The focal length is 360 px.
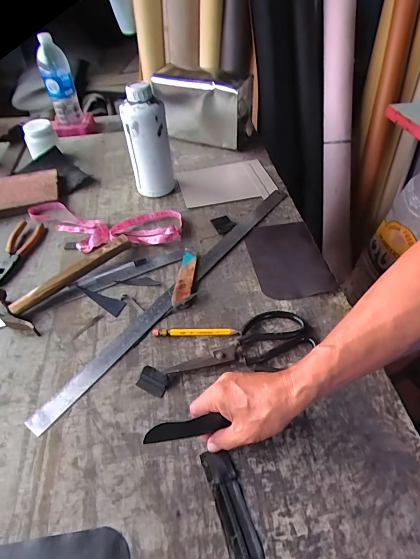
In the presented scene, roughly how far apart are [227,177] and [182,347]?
478mm

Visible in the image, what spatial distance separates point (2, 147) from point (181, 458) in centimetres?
105.0

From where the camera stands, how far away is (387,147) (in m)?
1.654

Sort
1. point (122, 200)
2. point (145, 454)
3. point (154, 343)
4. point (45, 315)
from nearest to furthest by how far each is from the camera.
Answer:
point (145, 454) < point (154, 343) < point (45, 315) < point (122, 200)

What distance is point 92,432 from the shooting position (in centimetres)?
43.2

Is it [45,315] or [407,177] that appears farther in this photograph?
[407,177]

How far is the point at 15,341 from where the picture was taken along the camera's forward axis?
21.26 inches

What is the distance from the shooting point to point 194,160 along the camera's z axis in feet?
3.021

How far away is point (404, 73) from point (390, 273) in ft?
5.182

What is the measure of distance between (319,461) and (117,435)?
23.6 centimetres

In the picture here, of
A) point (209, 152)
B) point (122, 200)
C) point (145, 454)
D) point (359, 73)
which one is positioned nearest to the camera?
point (145, 454)

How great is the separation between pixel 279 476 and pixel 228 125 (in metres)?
0.806

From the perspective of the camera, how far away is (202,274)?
2.015ft

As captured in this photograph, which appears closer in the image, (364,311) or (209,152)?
(364,311)

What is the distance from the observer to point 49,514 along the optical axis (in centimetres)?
37.3

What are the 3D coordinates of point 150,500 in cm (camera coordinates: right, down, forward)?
(-6.3, 23.5, 37.8)

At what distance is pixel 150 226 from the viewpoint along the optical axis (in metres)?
0.730

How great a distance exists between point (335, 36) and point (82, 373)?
1595 millimetres

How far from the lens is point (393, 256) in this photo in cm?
118.4

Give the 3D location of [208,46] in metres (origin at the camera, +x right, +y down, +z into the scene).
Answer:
(-0.006, -0.984, 1.500)

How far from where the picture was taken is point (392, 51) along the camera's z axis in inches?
58.52

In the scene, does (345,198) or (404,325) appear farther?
(345,198)

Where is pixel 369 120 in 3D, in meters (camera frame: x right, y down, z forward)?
(0.711, -0.709, 1.583)
